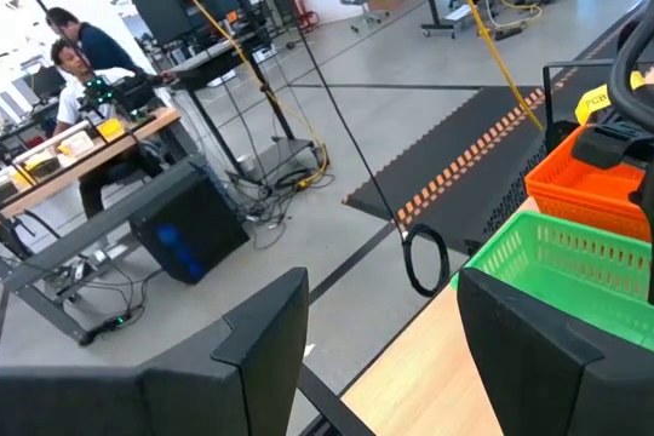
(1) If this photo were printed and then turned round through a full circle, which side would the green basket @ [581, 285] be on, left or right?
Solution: Right.
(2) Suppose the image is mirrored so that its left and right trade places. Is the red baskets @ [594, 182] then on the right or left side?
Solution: Left.
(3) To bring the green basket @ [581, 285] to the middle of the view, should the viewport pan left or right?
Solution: Right.
